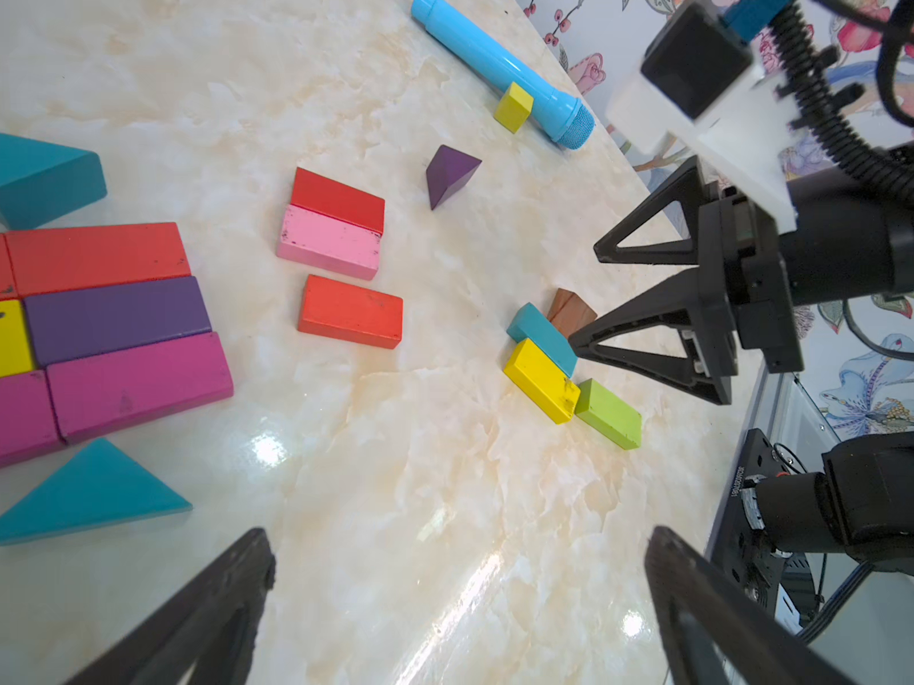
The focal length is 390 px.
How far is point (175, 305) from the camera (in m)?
0.183
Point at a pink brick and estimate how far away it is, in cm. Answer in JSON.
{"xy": [331, 244], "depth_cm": 24.2}
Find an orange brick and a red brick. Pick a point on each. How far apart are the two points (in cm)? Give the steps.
Orange brick: at (351, 312), depth ≈ 22.8 cm
Red brick: at (339, 200), depth ≈ 25.6 cm
Gap across the image ≈ 7.3 cm
Depth gap = 25.6 - 22.8 = 2.8 cm
Total distance = sqrt(gap across the image^2 + depth gap^2) = sqrt(7.3^2 + 2.8^2) = 7.8 cm
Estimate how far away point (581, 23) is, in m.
0.593
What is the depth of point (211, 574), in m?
0.077
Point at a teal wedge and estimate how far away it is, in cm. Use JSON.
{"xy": [13, 171], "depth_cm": 15.8}
